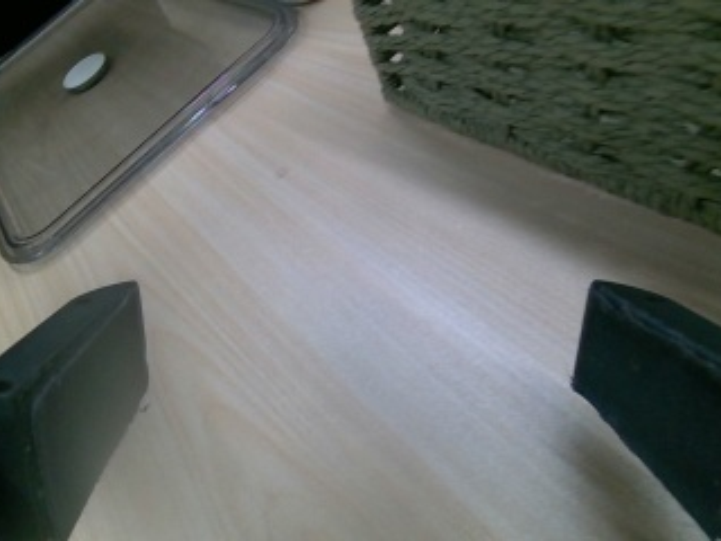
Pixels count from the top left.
What's the distance to the point at [77, 161] from the camera position?
10.6 inches
Work out whether the point at [496, 312] or the point at [408, 185] is the more distant one.
The point at [408, 185]
Measure how far the point at [21, 352] and the point at [88, 246] are from each other.
7.1 inches
